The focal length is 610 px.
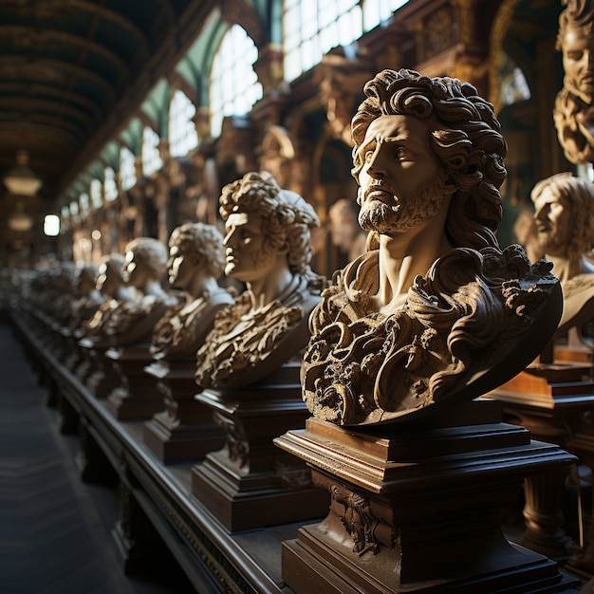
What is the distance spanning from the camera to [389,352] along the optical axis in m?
1.48

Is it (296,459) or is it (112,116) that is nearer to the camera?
(296,459)

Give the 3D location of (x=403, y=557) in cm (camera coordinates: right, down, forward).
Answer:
(25, 60, 141)

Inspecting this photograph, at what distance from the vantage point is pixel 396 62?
5.30 metres

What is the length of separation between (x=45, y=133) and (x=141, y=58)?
36.5 feet

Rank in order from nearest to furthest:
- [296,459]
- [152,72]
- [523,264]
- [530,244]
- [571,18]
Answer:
[523,264] < [296,459] < [571,18] < [530,244] < [152,72]

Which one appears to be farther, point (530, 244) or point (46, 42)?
point (46, 42)

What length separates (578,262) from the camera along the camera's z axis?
281 cm

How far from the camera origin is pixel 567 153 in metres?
3.50

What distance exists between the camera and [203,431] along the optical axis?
3146 mm

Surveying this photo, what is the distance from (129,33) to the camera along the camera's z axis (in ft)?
45.3

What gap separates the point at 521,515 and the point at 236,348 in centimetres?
142

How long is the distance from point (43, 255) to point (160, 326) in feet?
106

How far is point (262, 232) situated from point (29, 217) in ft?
101

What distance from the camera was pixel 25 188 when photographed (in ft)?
79.0

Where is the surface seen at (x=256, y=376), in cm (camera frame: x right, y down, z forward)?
(-16, 31, 235)

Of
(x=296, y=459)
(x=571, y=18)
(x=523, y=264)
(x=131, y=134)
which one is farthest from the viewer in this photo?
(x=131, y=134)

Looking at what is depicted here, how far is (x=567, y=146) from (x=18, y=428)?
641cm

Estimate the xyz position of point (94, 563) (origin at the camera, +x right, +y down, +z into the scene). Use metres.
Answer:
(-1.15, 1.51, 3.46)

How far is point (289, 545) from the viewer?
1729 mm

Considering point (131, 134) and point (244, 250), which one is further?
point (131, 134)

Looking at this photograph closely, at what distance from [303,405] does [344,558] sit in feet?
3.01

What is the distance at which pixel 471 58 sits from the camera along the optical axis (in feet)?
15.0
